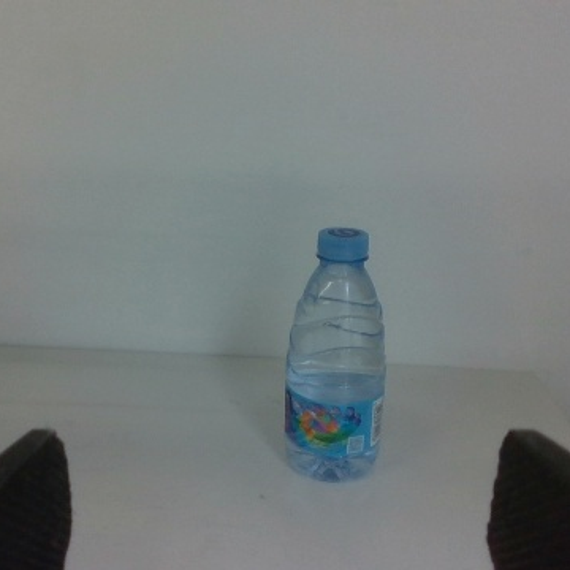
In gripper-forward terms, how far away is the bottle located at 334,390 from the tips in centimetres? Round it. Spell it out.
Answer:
Thirty-one centimetres.
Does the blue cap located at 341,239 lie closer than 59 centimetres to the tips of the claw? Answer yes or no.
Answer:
Yes.
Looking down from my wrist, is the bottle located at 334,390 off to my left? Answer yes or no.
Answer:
No.
